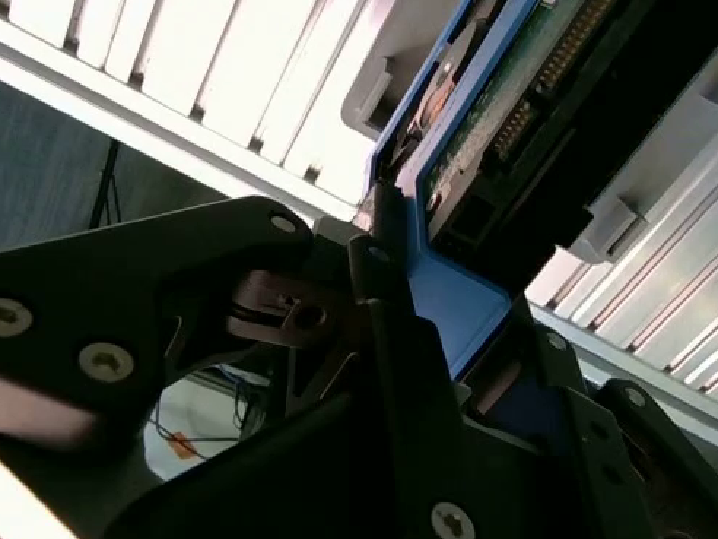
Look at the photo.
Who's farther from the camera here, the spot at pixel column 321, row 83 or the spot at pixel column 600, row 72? the spot at pixel column 321, row 83
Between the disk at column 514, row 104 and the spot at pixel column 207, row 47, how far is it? about 283mm
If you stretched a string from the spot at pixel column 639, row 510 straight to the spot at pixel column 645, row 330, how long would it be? about 393mm
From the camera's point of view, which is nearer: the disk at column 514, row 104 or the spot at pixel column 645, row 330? the disk at column 514, row 104
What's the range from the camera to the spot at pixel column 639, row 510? about 78mm
